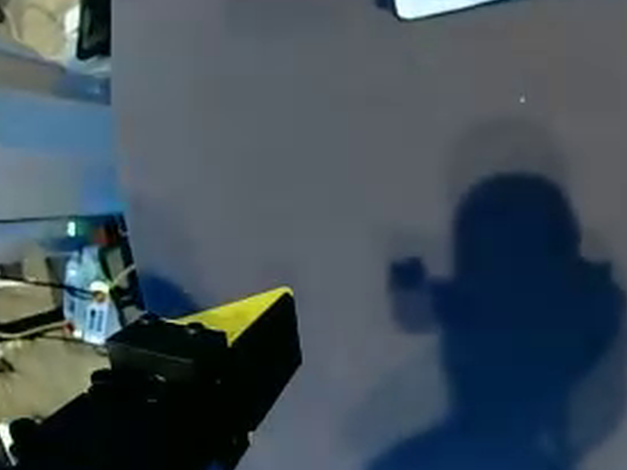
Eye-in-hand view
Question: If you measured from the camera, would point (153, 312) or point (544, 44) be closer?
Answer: point (544, 44)

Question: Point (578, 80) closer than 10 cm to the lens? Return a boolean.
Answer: false

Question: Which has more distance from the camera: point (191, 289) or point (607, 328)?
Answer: point (191, 289)

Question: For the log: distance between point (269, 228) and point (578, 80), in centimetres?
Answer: ~21.1 cm

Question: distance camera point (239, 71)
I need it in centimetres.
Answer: ~30.9 cm

